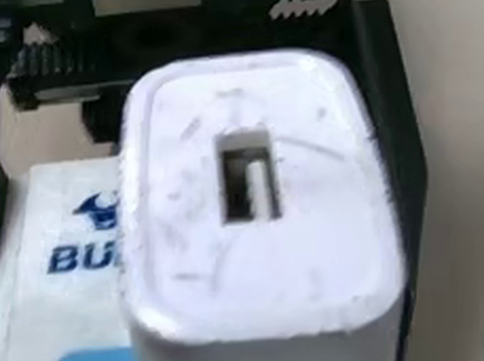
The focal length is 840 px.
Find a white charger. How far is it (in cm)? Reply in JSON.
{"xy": [263, 281], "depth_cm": 7.5}
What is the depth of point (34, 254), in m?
0.134
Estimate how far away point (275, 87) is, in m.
0.091
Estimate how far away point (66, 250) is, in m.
0.133
